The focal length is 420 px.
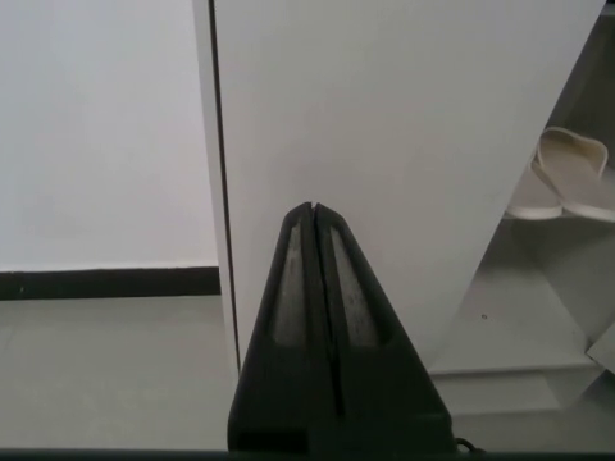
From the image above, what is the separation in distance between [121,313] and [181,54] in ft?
1.59

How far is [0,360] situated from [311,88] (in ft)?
2.41

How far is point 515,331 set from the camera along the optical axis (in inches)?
24.63

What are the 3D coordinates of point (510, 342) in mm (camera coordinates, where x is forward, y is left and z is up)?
(610, -286, -159)

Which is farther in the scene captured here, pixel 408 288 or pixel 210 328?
pixel 210 328

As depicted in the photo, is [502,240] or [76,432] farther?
[502,240]

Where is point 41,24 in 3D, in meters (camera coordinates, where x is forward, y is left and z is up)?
(0.490, 0.324, 0.251)

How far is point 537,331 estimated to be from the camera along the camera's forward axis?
0.63 metres

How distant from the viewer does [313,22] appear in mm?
248

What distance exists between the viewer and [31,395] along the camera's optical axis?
25.16 inches

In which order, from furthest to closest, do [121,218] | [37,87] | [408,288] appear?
[121,218] → [37,87] → [408,288]

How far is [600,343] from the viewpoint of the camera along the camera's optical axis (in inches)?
23.03

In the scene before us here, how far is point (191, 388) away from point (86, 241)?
31.1 centimetres

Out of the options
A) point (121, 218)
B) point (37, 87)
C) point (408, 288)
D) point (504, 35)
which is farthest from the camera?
point (121, 218)

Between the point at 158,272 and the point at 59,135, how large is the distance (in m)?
0.29

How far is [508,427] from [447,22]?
2.090 ft

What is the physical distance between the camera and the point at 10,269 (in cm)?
72.3

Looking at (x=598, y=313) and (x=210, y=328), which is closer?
(x=598, y=313)

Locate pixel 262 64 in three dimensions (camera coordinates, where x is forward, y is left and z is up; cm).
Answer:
(25.8, 2.9, 10.2)

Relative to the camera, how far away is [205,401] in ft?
2.16

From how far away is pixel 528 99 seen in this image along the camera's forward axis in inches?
12.02

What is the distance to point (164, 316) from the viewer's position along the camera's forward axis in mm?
763

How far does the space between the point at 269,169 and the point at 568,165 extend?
1.320 ft
